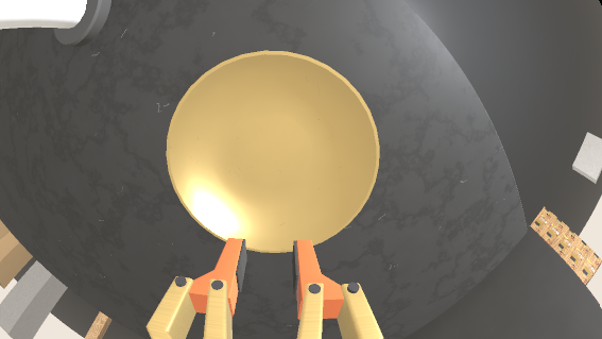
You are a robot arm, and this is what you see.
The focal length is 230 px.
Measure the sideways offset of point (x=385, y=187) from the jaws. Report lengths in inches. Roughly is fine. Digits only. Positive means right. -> 5
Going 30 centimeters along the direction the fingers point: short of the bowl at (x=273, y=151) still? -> nope
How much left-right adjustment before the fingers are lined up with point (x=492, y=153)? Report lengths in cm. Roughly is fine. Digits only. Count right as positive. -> 29
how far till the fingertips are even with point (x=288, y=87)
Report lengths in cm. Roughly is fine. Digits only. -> 12
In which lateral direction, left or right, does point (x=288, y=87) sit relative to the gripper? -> right
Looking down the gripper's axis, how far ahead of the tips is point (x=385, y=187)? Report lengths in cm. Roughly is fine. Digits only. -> 14
